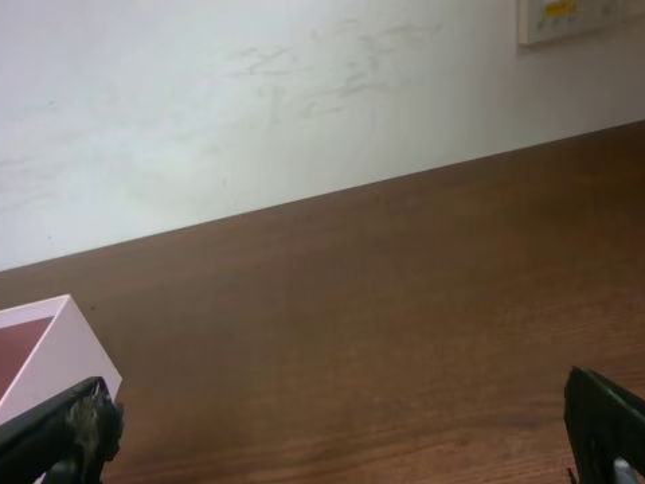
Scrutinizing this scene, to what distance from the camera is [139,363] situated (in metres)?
0.390

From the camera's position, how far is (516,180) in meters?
0.547

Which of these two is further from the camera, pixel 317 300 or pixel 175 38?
pixel 175 38

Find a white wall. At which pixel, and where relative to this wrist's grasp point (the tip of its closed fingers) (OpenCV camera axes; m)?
[231, 93], offset (-0.115, -0.224, 0.458)

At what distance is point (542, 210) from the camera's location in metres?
0.473

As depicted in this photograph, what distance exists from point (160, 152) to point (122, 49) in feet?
0.427

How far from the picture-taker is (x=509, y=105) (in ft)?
1.974

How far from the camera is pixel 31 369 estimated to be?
260mm

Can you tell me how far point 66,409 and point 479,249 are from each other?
1.348 feet

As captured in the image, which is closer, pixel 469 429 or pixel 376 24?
pixel 469 429

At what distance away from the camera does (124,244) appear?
2.055ft

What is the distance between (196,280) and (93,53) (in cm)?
29.9

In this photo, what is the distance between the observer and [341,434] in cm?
28.4

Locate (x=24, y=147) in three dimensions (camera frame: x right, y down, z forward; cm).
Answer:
(-38.4, -12.2, 55.5)

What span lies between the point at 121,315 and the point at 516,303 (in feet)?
1.280

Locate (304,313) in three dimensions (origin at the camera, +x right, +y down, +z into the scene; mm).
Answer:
(-17, 66, 402)

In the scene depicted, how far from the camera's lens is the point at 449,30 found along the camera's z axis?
0.545m

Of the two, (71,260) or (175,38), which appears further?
(71,260)
